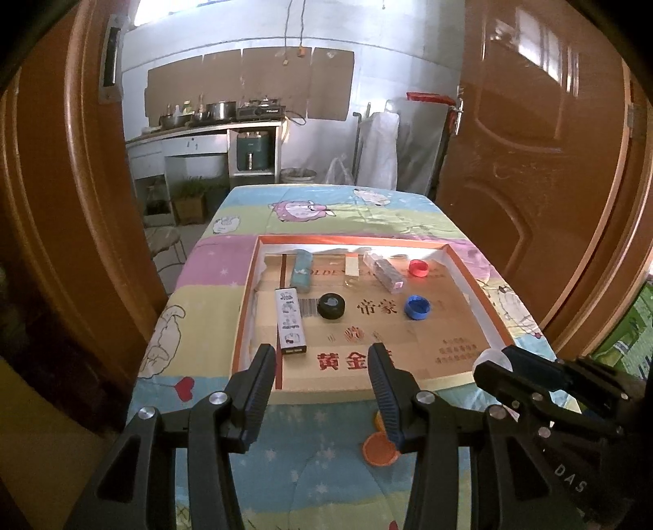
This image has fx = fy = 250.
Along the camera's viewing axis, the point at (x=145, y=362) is 20.4 centimeters out.
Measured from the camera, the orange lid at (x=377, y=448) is 16.6 centimeters away.
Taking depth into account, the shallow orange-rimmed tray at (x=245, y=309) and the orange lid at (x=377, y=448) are 18.4 centimeters apart.
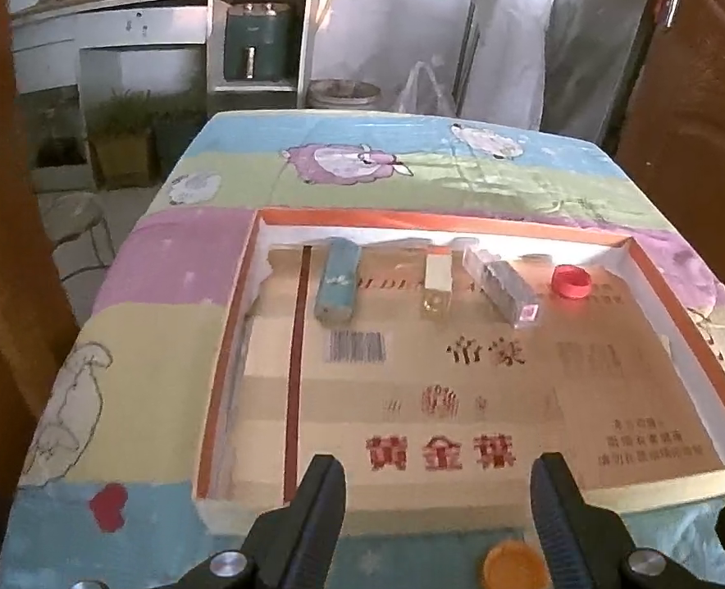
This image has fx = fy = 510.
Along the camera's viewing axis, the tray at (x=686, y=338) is 29.3 centimeters out.
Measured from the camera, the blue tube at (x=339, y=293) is 31.0 centimeters away.
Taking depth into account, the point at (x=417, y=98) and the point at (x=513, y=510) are 129.7 centimeters apart.
